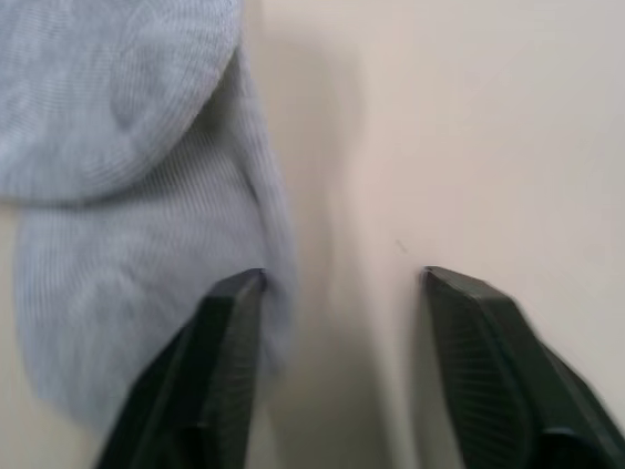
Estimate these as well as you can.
the spot at (205, 322) observed depth - 0.073m
the spot at (485, 260) observed depth - 0.104m
the spot at (355, 232) observed depth - 0.110m
the spot at (136, 211) observed depth - 0.101m
the spot at (33, 379) observed depth - 0.096m
